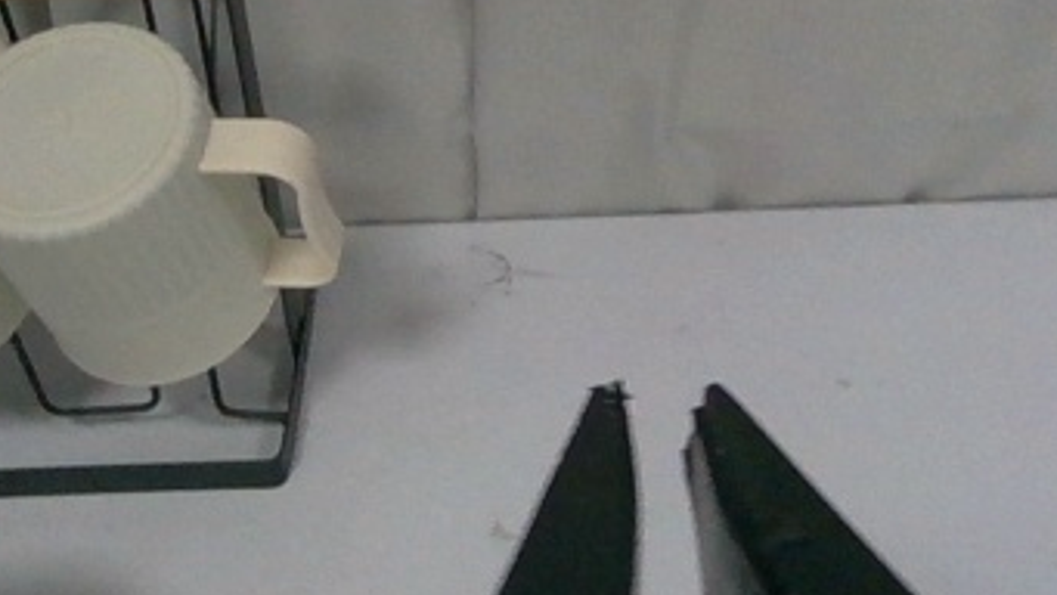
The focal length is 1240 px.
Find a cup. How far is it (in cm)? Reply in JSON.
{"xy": [94, 178], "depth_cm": 33.6}
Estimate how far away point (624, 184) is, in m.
0.554
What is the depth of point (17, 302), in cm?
40.0
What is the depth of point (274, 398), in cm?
46.7
